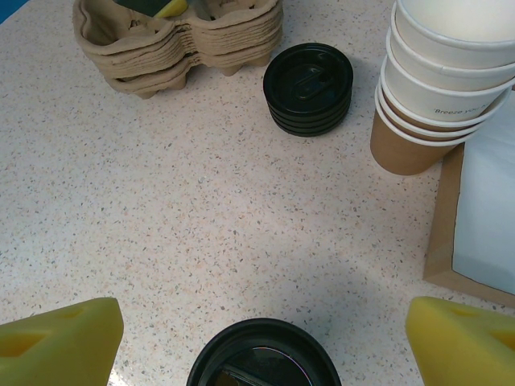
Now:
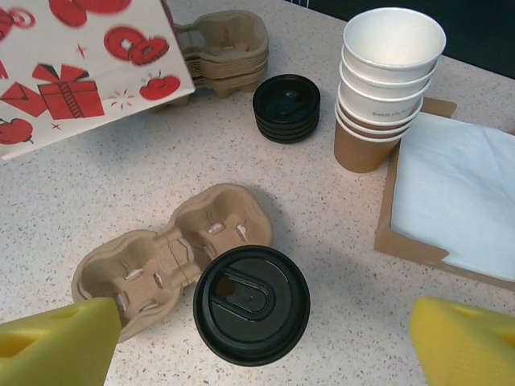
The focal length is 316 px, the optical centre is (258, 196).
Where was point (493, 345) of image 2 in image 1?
on the gripper
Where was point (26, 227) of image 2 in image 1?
[6, 250]
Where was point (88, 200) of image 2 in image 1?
[73, 216]
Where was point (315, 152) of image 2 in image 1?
[346, 145]
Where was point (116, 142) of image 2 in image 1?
[102, 140]
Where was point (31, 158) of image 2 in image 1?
[8, 164]
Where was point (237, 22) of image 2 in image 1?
out of view
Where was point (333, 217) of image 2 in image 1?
[369, 235]
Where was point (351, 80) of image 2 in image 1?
[405, 64]
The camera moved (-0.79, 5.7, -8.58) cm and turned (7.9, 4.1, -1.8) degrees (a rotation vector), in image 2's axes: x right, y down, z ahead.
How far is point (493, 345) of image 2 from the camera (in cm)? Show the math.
In image 1: it moves with the camera, so can't triangulate
Depth by eye ≈ 6.3 cm
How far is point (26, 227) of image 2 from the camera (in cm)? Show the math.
In image 1: (6, 250)
Lens distortion: small
Corrected for the turn = (6, 250) rotated by (-7.9, -4.1, 1.8) degrees = (-45, 292)
Shift in x = -45 - 26 = -71 px
Pixels from centre = -45 - 258 = -303 px
Depth = (focal length · move right - pixels from centre · move ahead) / shift = (316 · (-0.79) - (-303) · (-8.58)) / (-71) = (-249.64 - 2599.74) / (-71) = -2849.38 / (-71) = 40.1 cm
